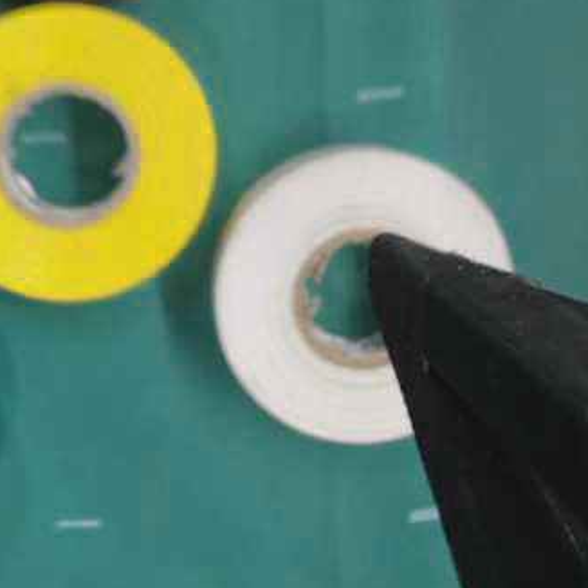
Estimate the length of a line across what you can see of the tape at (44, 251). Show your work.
Physical span: about 7.5 cm
Opposite edges: (64, 4), (64, 300)
Span in pixels = 300 - 4 = 296 px
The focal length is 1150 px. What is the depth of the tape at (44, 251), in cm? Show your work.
Depth = focal length * physical span / span in pixels = 1150 * 7.5 / 296 = 29.1 cm
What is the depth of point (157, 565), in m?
0.33
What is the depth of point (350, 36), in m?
0.31
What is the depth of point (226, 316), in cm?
29.6
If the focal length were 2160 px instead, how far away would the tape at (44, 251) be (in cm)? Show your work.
Depth = focal length * physical span / span in pixels = 2160 * 7.5 / 296 = 54.7 cm
